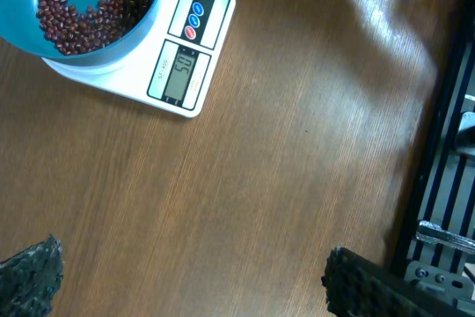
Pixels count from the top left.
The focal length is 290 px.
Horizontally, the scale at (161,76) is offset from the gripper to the left.
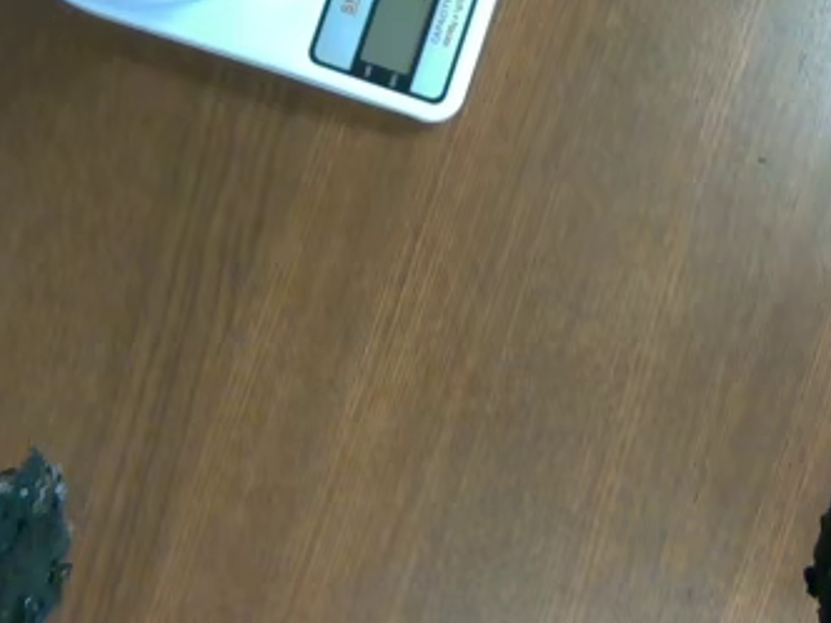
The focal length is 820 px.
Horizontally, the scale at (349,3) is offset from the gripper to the left.
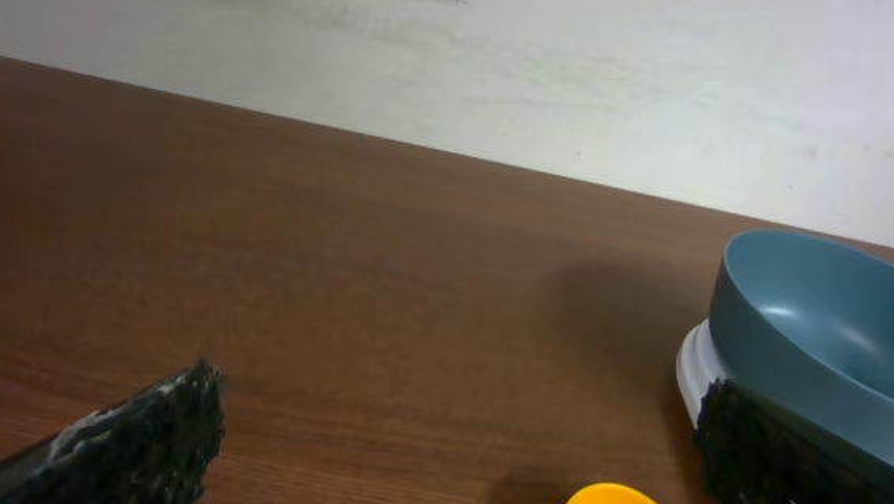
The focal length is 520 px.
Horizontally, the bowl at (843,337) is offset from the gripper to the right.
